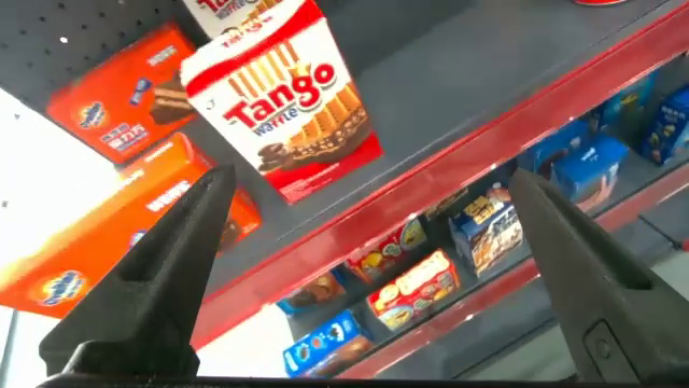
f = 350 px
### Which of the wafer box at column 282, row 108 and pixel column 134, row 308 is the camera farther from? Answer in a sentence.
Between the wafer box at column 282, row 108 and pixel column 134, row 308, the one lying at greater depth is the wafer box at column 282, row 108.

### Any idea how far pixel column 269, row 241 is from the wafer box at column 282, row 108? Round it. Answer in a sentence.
The distance of pixel column 269, row 241 from the wafer box at column 282, row 108 is about 12 centimeters.

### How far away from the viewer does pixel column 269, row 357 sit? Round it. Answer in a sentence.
From the viewpoint of this photo, pixel column 269, row 357 is 68 centimeters away.

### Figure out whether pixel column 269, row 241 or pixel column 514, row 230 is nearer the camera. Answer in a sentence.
For pixel column 514, row 230 versus pixel column 269, row 241, closer to the camera is pixel column 269, row 241.

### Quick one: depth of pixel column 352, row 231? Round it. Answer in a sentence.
The range from the camera to pixel column 352, row 231 is 30 centimeters.

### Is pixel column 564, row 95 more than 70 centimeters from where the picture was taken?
No.

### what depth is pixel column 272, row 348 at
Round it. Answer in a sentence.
Pixel column 272, row 348 appears at a camera distance of 68 centimeters.

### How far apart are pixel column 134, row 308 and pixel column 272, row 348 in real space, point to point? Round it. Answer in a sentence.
The estimated distance from pixel column 272, row 348 to pixel column 134, row 308 is 67 centimeters.

